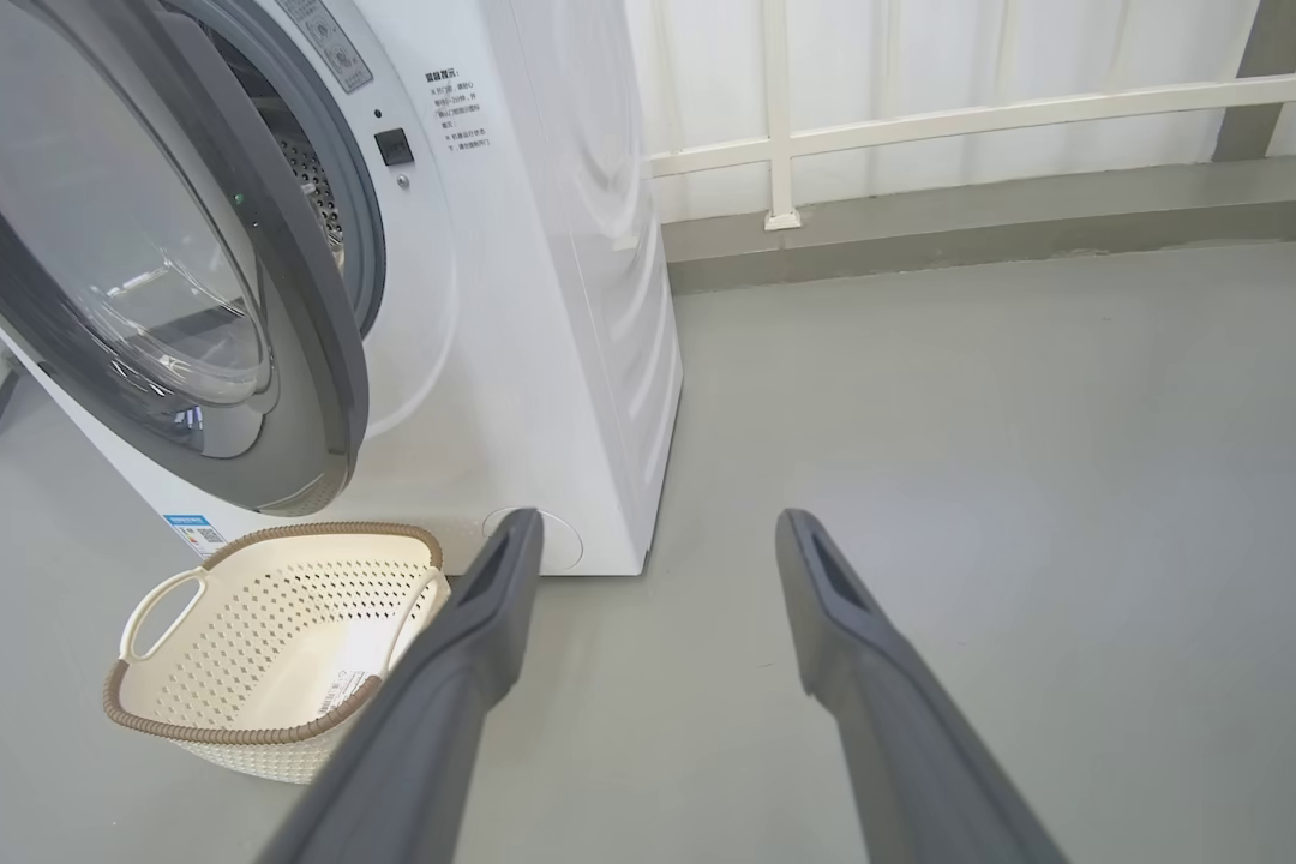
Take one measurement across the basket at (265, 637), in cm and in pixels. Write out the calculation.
Actual size ≈ 23.7 cm
Edges: (184, 746), (352, 522)
Apparent size = sqrt((352 - 184)^2 + (746 - 522)^2) = 280 px
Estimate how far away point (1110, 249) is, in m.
1.015
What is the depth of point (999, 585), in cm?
55.1
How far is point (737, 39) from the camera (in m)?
1.041
